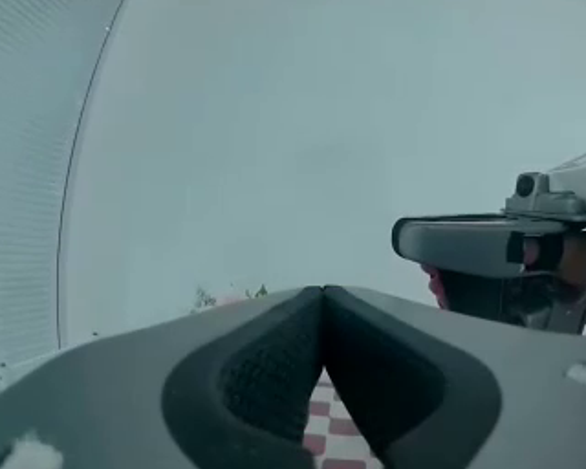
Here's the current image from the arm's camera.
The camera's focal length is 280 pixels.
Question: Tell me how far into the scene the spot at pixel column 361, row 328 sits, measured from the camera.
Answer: About 9.0 centimeters

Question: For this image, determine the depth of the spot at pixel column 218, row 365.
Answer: About 6.6 centimeters

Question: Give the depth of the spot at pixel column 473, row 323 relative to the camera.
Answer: About 7.5 centimeters

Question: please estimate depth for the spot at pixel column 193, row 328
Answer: About 8.2 centimeters

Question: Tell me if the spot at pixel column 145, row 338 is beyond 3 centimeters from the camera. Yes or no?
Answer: Yes

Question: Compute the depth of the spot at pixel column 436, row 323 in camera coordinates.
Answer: About 7.8 centimeters

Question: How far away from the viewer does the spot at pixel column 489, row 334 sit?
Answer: About 6.8 centimeters

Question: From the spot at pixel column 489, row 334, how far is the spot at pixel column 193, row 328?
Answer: About 8.3 centimeters

